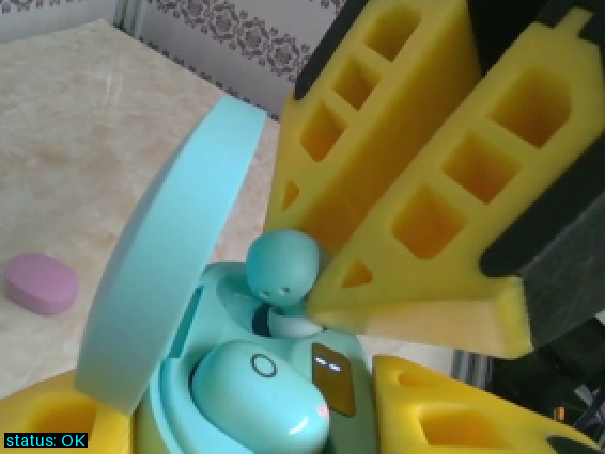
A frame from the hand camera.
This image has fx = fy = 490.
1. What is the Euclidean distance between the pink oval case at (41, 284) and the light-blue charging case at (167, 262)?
roughly 37 centimeters
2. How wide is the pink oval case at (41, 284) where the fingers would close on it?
roughly 6 centimeters
